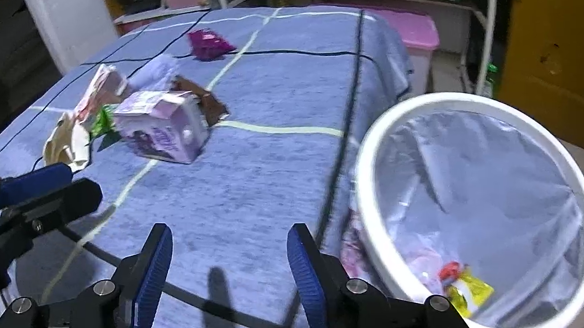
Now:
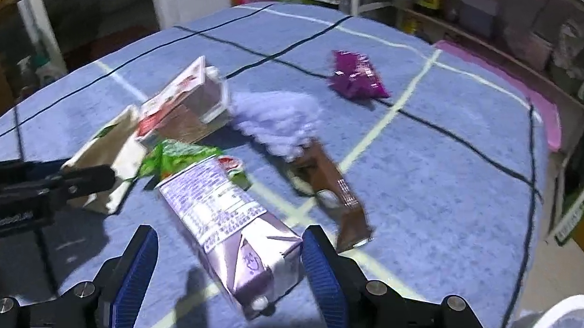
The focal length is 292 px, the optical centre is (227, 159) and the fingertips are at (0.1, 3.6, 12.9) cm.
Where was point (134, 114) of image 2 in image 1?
[70, 114]
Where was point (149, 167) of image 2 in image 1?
[98, 129]
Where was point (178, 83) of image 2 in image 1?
[94, 83]
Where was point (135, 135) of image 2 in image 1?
[78, 122]
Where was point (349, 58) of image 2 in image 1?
[197, 34]
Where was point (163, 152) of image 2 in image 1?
[105, 112]
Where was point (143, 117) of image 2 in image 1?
[78, 113]
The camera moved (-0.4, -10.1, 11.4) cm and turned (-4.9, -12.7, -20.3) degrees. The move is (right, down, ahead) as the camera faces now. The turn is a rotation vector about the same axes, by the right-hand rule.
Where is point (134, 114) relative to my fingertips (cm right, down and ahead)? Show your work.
Match in image 1: (70, 114)
Lens distortion: too large to triangulate
Estimated depth ≈ 23.2 cm
Right of the camera ≈ -7.7 cm
Down from the camera ≈ -3.8 cm
Offset = (right, down, depth) - fingertips = (-7.7, -3.8, 23.2) - (0.1, 3.6, 12.9) = (-7.8, -7.4, 10.3) cm
Between the fingers? no
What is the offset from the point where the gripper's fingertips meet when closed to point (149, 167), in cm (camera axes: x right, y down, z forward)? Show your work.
Match in image 1: (98, 129)
Lens distortion: too large to triangulate
Estimated depth ≈ 20.6 cm
Right of the camera = (x - centre x) × depth / focal length = (149 - 227) × 20.6 / 292 = -5.5 cm
Down from the camera = (y - centre y) × depth / focal length = (167 - 159) × 20.6 / 292 = 0.6 cm
Offset = (right, down, depth) - fingertips = (-5.5, 0.6, 20.6) - (0.1, 3.6, 12.9) = (-5.6, -3.0, 7.7) cm
Between the fingers? no
